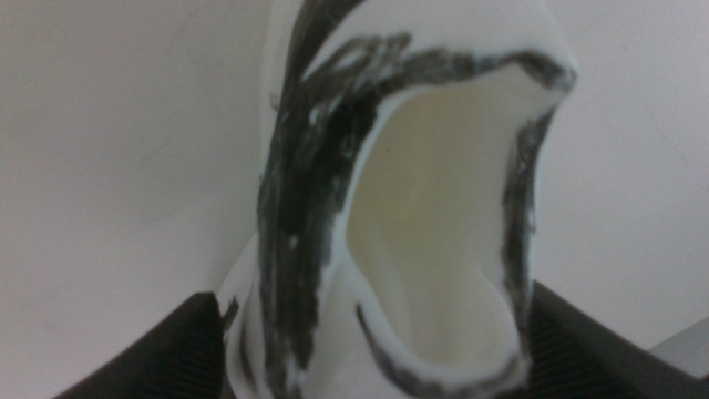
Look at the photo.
Prompt: Under 6.8 cm from my fingertips to the shoe near (410, 211)? (yes/no)
Response: Yes

